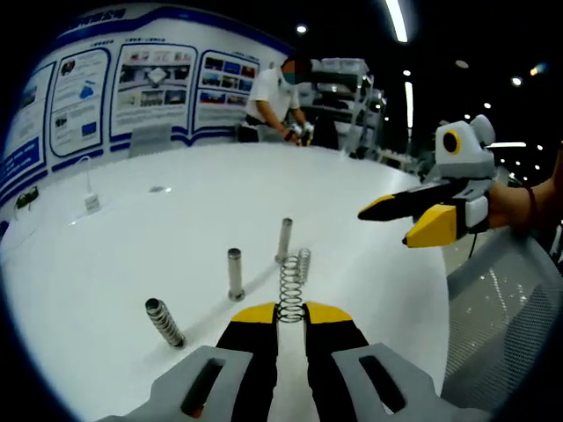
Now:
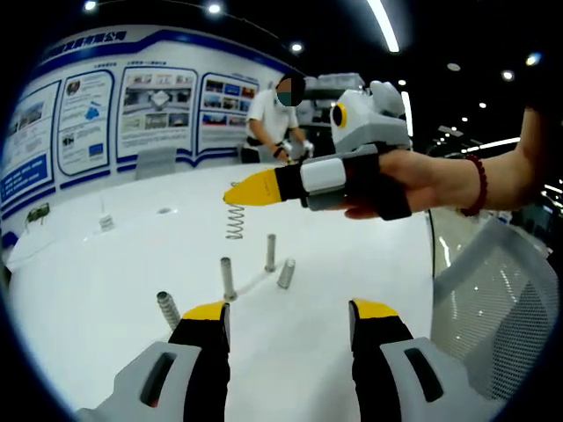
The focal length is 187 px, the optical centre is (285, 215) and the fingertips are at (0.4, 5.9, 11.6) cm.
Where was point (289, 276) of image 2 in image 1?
[304, 269]
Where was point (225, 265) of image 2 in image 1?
[233, 258]
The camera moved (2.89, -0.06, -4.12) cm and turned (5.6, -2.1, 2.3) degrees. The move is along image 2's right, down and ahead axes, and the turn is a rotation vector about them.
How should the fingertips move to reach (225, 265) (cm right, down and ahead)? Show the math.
In image 1: (233, 258)
Lens distortion: too large to triangulate
Depth by eye ≈ 18.4 cm
Right of the camera ≈ -6.3 cm
Down from the camera ≈ 5.2 cm
Offset = (right, down, depth) - fingertips = (-6.3, 5.2, 18.4) - (0.4, 5.9, 11.6) = (-6.7, -0.7, 6.8) cm
Between the fingers? no
